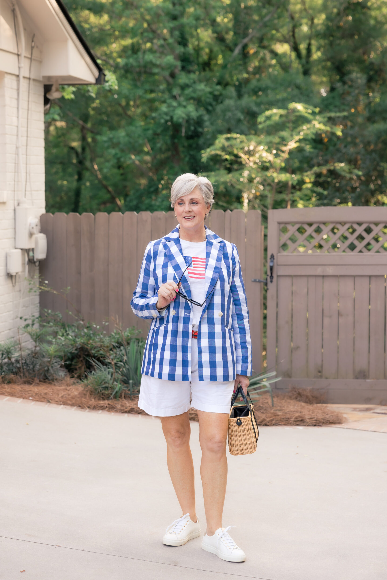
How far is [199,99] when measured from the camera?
1489 cm

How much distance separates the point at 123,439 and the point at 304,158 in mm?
10642

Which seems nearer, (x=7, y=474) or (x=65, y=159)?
(x=7, y=474)

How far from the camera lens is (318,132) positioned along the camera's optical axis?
13.1 m

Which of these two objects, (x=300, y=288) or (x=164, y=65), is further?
(x=164, y=65)

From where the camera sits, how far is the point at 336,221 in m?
6.32

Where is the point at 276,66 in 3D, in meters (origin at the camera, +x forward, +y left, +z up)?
(16.34, -2.20, 5.91)

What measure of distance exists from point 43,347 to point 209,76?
1129 centimetres

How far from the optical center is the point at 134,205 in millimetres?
16683

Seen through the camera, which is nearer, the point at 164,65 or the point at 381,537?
the point at 381,537

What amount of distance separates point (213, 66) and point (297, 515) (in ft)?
49.0

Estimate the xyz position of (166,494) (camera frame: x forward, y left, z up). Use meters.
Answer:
(3.63, 0.16, -1.21)

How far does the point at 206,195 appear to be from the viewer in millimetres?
2986

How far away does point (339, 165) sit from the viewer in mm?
13198

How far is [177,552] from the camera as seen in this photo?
2933mm

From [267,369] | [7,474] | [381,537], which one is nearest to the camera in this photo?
[381,537]

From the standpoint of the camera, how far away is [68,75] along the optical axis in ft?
23.2

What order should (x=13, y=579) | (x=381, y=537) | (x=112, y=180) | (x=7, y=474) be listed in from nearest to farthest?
(x=13, y=579) < (x=381, y=537) < (x=7, y=474) < (x=112, y=180)

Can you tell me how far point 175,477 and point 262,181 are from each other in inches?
414

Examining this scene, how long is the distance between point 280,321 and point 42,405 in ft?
8.40

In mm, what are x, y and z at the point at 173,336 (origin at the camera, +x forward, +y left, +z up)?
(2914, 95, -219)

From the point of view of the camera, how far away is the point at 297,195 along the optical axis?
13254 millimetres

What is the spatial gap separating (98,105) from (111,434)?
14.6m
